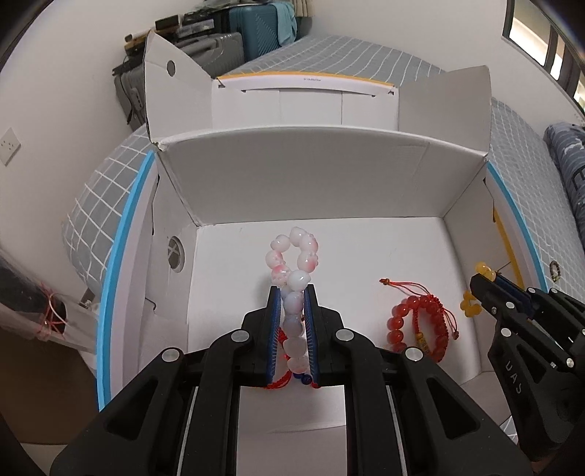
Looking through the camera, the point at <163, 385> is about 48 mm away.
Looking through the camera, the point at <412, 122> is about 311 mm away.
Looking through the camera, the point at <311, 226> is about 252 mm away.
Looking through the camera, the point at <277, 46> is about 726 mm away.
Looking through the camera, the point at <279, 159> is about 178 mm away.
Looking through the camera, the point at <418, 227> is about 255 mm away.
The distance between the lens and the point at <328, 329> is 80 mm.
